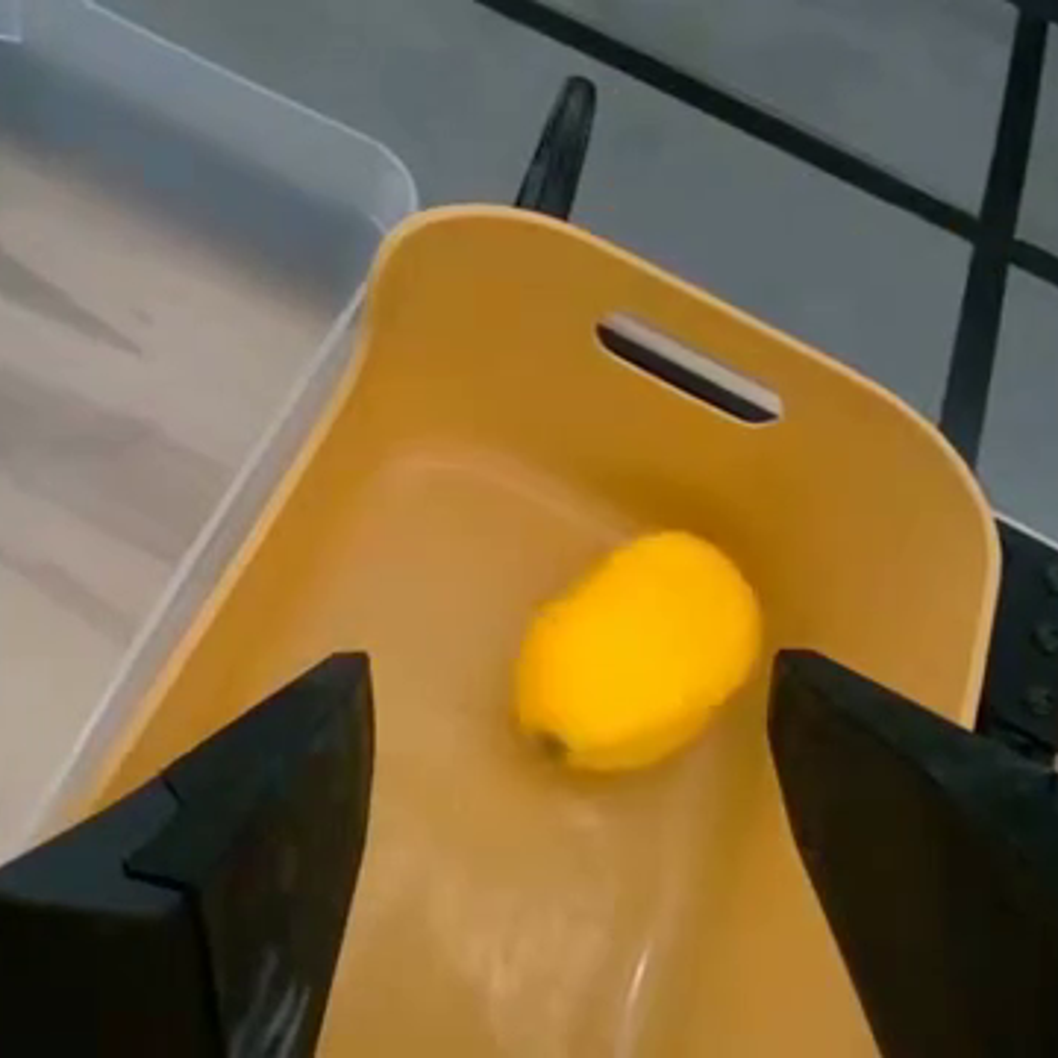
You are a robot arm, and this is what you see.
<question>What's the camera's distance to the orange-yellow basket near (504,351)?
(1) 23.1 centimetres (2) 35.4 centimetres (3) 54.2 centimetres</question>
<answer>(1)</answer>
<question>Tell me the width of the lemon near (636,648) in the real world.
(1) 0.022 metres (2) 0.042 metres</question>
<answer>(2)</answer>
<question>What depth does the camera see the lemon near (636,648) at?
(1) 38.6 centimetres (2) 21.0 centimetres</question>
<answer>(2)</answer>
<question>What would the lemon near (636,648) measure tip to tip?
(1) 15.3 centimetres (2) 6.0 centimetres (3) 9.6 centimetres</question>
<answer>(2)</answer>
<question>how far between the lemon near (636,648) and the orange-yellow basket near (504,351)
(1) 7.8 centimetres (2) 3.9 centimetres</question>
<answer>(1)</answer>
